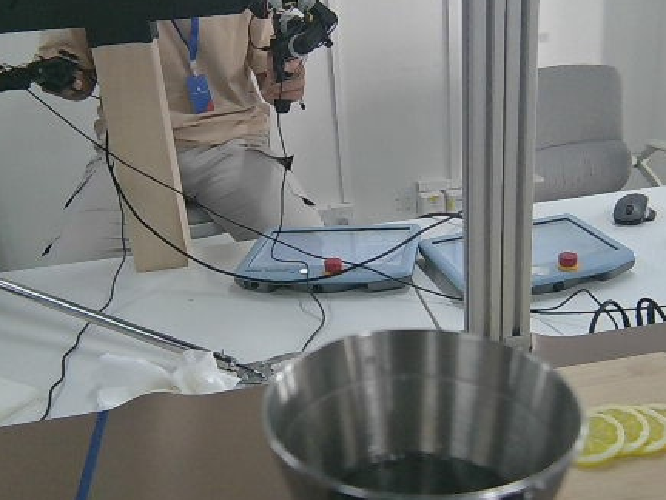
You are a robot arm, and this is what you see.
For this image, determine the depth of the spot at pixel (595, 417). Answer: around 58.6 centimetres
What is the depth value of the spot at pixel (164, 241)? Answer: around 121.6 centimetres
Is the spot at pixel (560, 215) nearer to the camera than the spot at pixel (620, 420), or the other way round? Answer: the spot at pixel (620, 420)
How far is the spot at pixel (339, 158) from where the picture was taken? Answer: around 269.9 centimetres
What is the distance between the camera and the spot at pixel (529, 108)? Answer: around 63.8 centimetres
